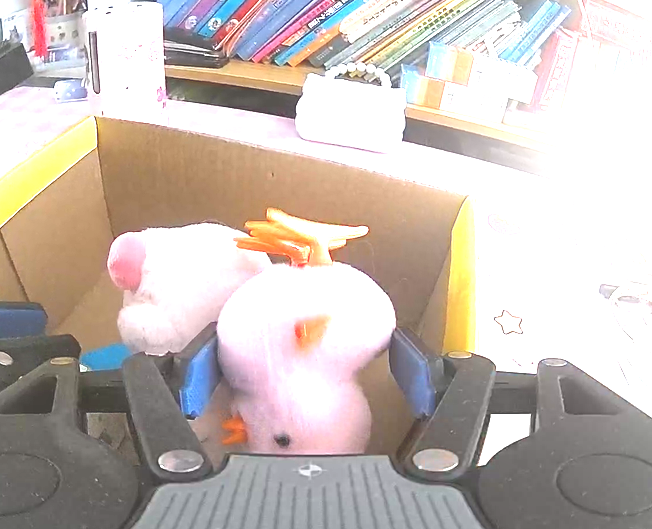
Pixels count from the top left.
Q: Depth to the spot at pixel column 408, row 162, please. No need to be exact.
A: Around 48 cm.
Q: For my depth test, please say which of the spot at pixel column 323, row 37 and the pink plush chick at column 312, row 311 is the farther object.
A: I'd go with the spot at pixel column 323, row 37.
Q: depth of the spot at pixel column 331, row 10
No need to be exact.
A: Depth: 52 cm.
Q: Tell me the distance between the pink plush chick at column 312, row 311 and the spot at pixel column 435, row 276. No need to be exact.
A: My estimate is 15 cm.
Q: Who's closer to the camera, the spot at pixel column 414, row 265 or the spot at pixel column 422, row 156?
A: The spot at pixel column 414, row 265 is nearer.
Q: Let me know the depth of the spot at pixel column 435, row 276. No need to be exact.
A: Depth: 25 cm.
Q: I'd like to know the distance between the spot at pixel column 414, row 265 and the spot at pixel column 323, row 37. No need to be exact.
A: ~44 cm
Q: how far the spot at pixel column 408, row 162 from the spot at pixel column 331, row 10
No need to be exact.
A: 24 cm
